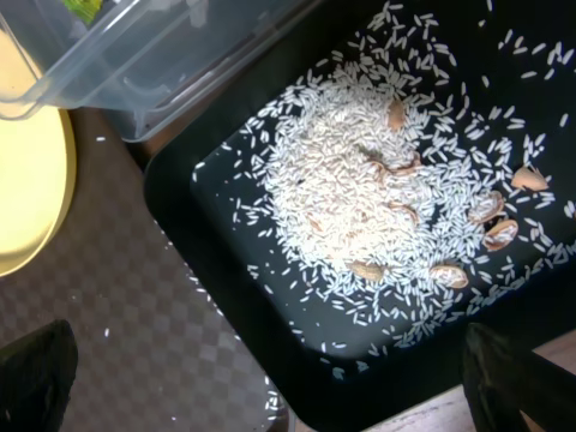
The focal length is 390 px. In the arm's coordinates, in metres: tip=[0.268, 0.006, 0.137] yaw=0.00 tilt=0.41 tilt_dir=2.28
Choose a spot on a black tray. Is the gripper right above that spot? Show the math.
Black tray: pixel (571, 294)
Going straight down, the gripper lands at: (329, 245)
Error right in the picture ≈ 0.119 m
Error up in the picture ≈ -0.014 m
Picture right, in the arm's axes = (cos(yaw), sin(yaw)) = (cos(0.00), sin(0.00)) = (1.000, 0.000)
Picture up, in the arm's axes = (-sin(yaw), cos(yaw)) = (0.000, 1.000)
Move = error right × picture right + error up × picture up = 0.119 × (1.000, 0.000) + (-0.014) × (0.000, 1.000) = (0.119, -0.014) m
New position = tip + move = (0.268, 0.006) + (0.119, -0.014) = (0.387, -0.008) m
Length of the move = √(0.119² + (-0.014)²) = 0.120 m
Lined up (within 0.02 m)? 0.120 ≥ 0.02, so no
